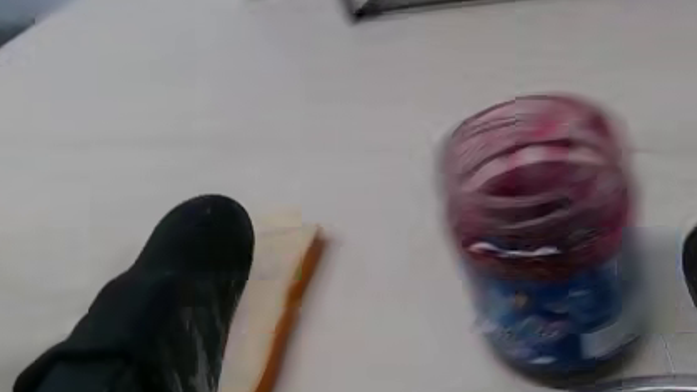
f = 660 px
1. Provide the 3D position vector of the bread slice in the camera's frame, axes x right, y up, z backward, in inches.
(-2.0, -0.9, -11.4)
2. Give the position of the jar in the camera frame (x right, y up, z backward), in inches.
(1.5, -0.7, -7.3)
